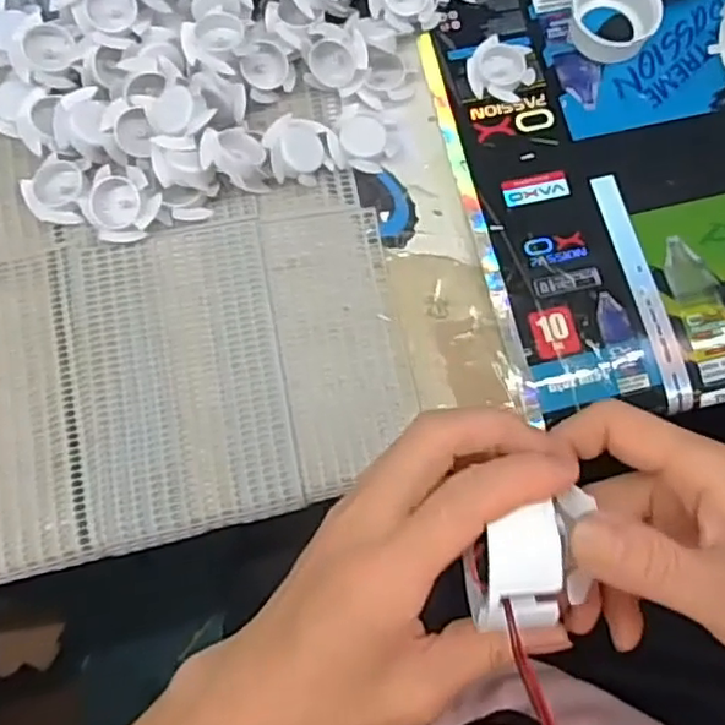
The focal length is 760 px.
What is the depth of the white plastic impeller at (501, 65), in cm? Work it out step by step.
Opposite edges: (466, 72), (536, 72)
Actual size ≈ 4.3 cm
Size in the image = 536 - 466 = 70 px
Depth = focal length * actual size / size in the image = 760 * 4.3 / 70 = 46.7 cm
